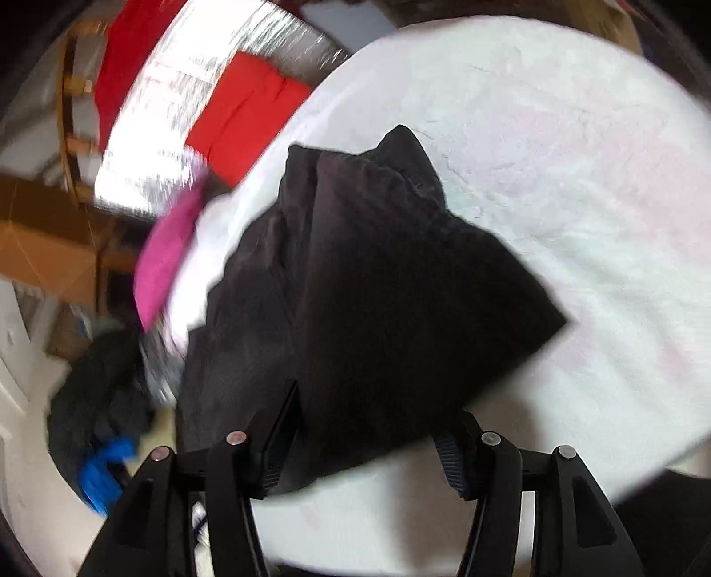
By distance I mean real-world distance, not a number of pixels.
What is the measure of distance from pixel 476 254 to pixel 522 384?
2.49 inches

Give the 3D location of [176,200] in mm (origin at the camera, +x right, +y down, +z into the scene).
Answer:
(-737, -449, 846)

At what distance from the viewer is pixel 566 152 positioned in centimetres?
9.7

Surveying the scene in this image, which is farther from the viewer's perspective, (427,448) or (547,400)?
(427,448)

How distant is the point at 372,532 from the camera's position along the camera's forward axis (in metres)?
0.12

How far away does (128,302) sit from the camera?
2.670 feet

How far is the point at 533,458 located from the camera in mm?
65

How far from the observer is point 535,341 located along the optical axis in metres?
0.10

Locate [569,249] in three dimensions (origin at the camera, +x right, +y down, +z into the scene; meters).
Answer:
(0.094, -0.028, 0.094)

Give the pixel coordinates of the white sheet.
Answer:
(577, 177)

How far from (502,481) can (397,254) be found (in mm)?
114

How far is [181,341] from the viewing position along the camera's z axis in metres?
0.73

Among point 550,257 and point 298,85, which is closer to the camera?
point 550,257

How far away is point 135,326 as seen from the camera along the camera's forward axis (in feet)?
2.38

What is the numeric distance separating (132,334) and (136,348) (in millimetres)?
55

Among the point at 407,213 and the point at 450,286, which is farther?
the point at 407,213

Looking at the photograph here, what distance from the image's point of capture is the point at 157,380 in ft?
2.19

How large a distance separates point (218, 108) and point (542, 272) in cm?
93.9
